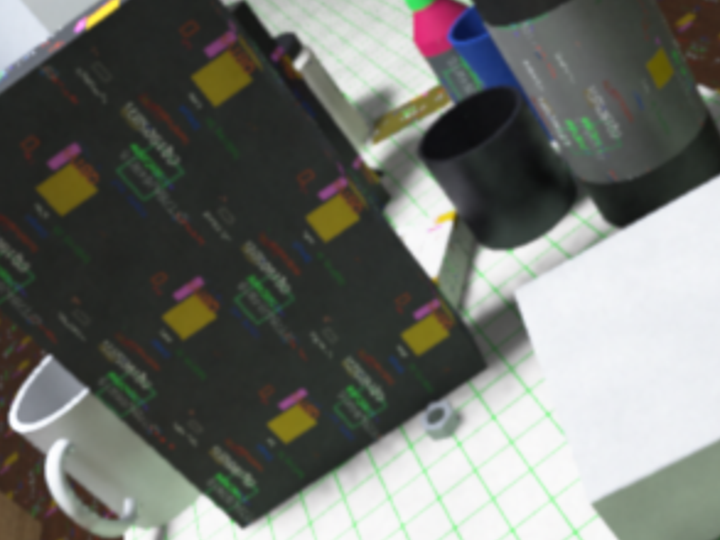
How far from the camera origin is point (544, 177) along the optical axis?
0.594 meters

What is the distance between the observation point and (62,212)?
17.98 inches

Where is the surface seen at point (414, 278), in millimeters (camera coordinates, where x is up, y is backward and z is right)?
(-4, -508, 30)

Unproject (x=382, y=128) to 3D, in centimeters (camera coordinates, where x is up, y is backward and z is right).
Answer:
(13.6, -88.7, 2.2)

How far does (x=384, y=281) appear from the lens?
19.90 inches

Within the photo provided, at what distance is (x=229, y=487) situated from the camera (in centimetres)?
55.4

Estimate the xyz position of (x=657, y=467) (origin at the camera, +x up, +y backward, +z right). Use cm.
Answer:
(-7.7, -36.2, 11.6)

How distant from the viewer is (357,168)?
2.446 feet

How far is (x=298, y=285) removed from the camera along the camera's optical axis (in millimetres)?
498

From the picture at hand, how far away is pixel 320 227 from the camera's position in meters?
0.484

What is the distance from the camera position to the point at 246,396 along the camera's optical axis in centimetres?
52.6

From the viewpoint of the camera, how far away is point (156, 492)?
61.1 centimetres
